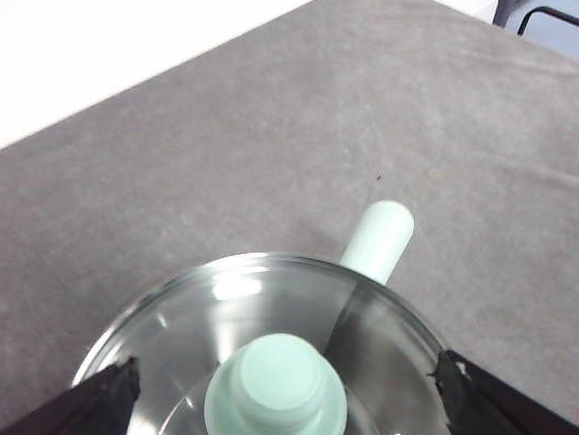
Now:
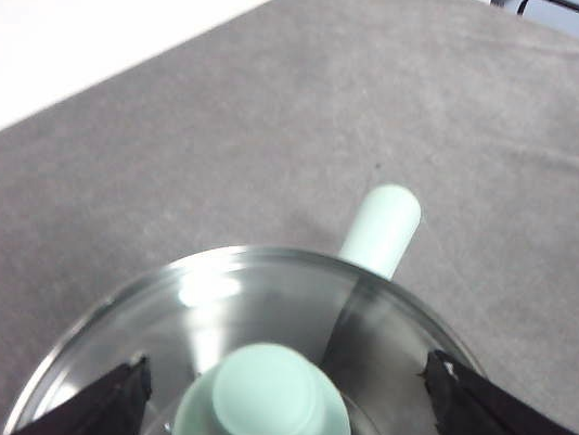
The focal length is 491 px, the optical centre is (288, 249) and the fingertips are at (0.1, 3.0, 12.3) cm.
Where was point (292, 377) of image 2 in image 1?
[302, 360]
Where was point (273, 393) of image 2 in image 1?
[288, 371]
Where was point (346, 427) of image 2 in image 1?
[343, 403]
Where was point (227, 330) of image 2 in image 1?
[243, 324]
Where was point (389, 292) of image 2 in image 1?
[385, 296]
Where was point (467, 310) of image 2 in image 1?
[457, 314]
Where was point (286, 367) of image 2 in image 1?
[298, 352]
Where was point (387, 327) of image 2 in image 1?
[382, 326]
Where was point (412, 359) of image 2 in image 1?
[402, 354]
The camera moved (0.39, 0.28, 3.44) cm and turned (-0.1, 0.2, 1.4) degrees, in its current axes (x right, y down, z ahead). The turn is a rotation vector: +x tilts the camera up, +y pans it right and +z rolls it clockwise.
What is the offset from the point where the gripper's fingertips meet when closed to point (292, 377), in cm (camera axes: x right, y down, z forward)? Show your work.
Same point in image 1: (302, 360)
Lens distortion: small
Corrected for the turn = (302, 360) rotated by (0.1, -0.2, -1.4) degrees = (303, 359)
Shift in y = 359 - 377 = -18 px
Pixels from centre = 359 - 249 = 110 px
Depth = (focal length × move down - pixels from centre × move ahead) / shift = (491 × 0.28 - 110 × 3.44) / (-18) = (137.48 - 378.4) / (-18) = -240.92 / (-18) = 13.4 cm
Right of the camera = (x - centre x) × depth / focal length = (292 - 288) × 13.4 / 491 = 0.1 cm
Down from the camera = (y - centre y) × depth / focal length = (377 - 249) × 13.4 / 491 = 3.5 cm
Offset = (right, down, depth) - fingertips = (0.1, 3.5, 13.4) - (0.1, 3.0, 12.3) = (0.0, 0.5, 1.1) cm
Would closing now pinch that exact spot? maybe
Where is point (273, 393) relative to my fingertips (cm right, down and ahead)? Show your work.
Same point in image 1: (288, 371)
Lens distortion: small
Corrected for the turn = (288, 371) rotated by (0.1, -0.2, -1.4) degrees = (289, 370)
Shift in y = 370 - 393 = -23 px
Pixels from centre = 370 - 249 = 121 px
Depth = (focal length × move down - pixels from centre × move ahead) / shift = (491 × 0.28 - 121 × 3.44) / (-23) = (137.48 - 416.24) / (-23) = -278.76 / (-23) = 12.1 cm
Right of the camera = (x - centre x) × depth / focal length = (273 - 288) × 12.1 / 491 = -0.4 cm
Down from the camera = (y - centre y) × depth / focal length = (393 - 249) × 12.1 / 491 = 3.5 cm
Offset = (right, down, depth) - fingertips = (-0.4, 3.5, 12.1) - (0.1, 3.0, 12.3) = (-0.5, 0.5, -0.2) cm
Would closing now pinch that exact spot? yes
